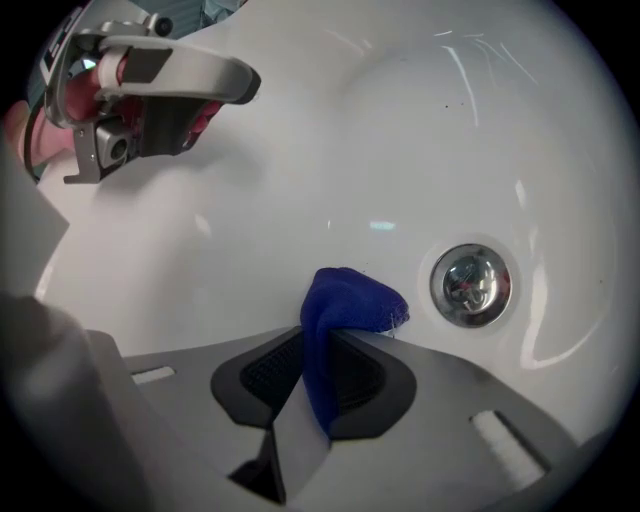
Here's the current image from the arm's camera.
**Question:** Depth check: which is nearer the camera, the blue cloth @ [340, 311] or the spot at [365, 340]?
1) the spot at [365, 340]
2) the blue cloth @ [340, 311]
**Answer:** 1

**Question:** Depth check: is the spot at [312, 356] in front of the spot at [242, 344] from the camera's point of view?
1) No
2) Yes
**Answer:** 1

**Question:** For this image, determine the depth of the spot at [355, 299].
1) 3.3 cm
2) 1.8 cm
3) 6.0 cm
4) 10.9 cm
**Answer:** 4

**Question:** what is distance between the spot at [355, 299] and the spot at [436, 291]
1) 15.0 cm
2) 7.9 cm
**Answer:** 2

